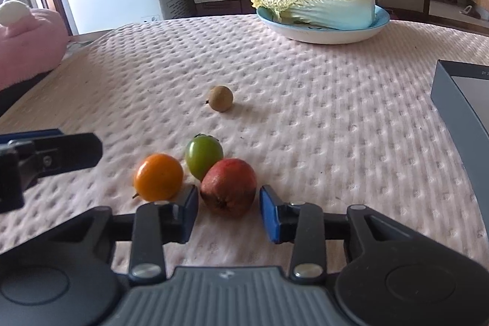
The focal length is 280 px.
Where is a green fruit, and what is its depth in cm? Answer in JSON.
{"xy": [204, 154], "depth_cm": 18.5}
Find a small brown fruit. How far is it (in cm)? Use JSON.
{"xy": [221, 99], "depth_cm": 24.7}
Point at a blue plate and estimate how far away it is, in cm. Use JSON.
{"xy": [324, 33], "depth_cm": 31.3}
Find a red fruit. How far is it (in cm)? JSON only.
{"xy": [229, 187], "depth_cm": 15.4}
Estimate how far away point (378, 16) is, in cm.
34.5
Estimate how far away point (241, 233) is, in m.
0.15
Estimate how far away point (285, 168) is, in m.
0.19
